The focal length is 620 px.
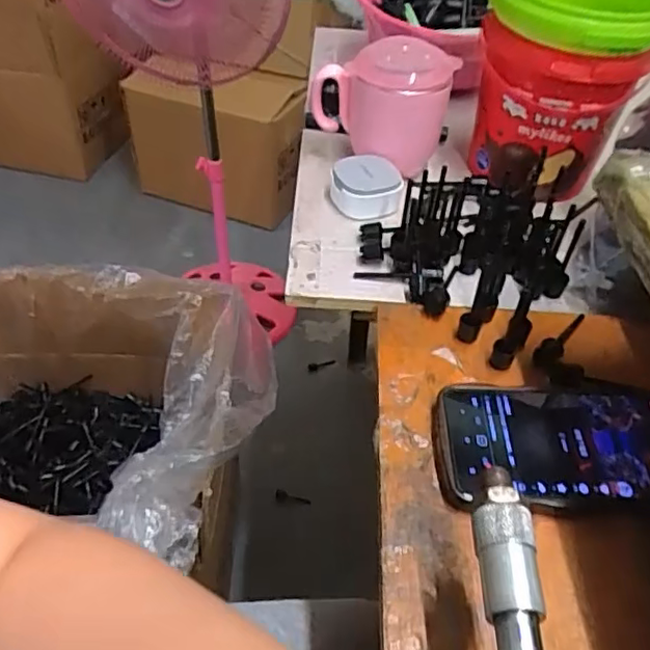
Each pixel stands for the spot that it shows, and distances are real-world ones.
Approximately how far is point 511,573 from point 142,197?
1.744 meters

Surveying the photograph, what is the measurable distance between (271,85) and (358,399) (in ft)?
2.739

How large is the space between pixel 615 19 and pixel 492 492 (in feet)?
1.133

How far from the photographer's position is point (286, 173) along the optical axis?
5.132 feet

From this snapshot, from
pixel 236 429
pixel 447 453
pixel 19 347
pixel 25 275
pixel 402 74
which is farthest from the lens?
pixel 19 347

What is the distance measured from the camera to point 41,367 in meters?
0.950

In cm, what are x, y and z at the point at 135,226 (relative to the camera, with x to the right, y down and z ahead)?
(-54.8, -28.2, 183.5)

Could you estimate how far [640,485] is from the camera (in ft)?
1.056

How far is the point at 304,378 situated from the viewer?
1.319 m

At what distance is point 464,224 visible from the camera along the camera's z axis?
1.657 ft

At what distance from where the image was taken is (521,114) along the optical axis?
48.4cm

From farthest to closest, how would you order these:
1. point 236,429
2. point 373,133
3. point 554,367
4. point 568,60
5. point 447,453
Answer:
point 236,429 > point 373,133 > point 568,60 > point 554,367 > point 447,453

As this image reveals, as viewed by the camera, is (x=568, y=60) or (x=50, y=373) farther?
(x=50, y=373)

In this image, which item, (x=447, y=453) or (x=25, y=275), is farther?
(x=25, y=275)

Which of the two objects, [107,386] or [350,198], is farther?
[107,386]

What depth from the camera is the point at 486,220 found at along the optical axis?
1.604 feet

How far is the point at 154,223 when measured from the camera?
70.93 inches

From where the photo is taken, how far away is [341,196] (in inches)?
19.49

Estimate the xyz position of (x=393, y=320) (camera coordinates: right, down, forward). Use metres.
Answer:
(0.047, -0.003, 0.423)

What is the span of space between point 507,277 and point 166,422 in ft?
1.687

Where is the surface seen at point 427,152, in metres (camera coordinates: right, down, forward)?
(0.096, -0.160, 0.584)

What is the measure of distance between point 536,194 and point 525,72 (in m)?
0.100

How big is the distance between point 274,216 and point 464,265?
1224mm
